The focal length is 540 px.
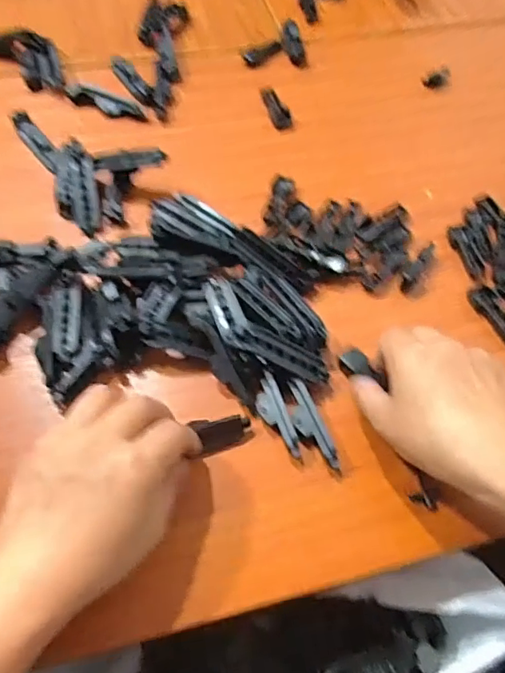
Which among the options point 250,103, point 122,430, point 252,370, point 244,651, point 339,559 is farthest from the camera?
point 250,103

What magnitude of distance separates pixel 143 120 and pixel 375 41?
0.919ft

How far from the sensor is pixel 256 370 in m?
0.35

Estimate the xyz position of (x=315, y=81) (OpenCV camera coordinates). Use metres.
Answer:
(0.064, -0.260, 0.546)

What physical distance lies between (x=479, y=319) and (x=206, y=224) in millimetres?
220

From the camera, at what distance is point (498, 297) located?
411mm

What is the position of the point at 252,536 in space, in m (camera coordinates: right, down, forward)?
(0.000, 0.119, 0.318)

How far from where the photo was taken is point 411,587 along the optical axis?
0.38 metres

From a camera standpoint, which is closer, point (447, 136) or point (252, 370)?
point (252, 370)

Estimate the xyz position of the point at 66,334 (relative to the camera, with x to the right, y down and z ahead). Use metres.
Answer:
(-0.126, -0.001, 0.363)

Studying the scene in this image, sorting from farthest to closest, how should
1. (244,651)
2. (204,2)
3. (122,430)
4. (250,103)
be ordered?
(204,2)
(250,103)
(244,651)
(122,430)

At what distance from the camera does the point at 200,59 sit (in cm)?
54.8

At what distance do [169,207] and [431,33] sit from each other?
39.6cm

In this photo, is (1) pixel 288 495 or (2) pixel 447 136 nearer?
(1) pixel 288 495

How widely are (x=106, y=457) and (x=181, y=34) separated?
0.49 metres

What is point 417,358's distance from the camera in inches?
11.87

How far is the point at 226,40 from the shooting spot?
57.1 centimetres

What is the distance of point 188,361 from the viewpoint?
378mm

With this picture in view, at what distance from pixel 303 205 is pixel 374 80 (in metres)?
0.21

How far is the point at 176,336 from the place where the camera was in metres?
0.36

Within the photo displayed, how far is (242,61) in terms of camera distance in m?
0.55

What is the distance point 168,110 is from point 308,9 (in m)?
0.23

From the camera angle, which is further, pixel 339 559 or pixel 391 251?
pixel 391 251
